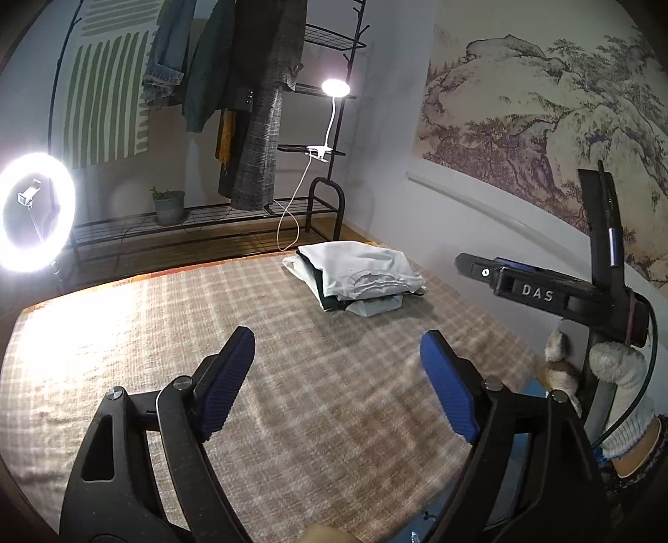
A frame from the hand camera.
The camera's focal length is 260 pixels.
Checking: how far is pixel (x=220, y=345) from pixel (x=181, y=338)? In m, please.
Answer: Approximately 0.076 m.
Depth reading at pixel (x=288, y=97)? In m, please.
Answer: Approximately 1.322 m.
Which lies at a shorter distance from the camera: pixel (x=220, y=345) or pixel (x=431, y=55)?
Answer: Pixel (x=220, y=345).
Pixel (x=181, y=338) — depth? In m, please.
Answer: Approximately 0.381 m.
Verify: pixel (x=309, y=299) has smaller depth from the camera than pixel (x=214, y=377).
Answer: No.
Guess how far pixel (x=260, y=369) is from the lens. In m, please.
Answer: Approximately 0.369 m.
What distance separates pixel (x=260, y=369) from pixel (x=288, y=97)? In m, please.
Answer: Approximately 1.531 m.
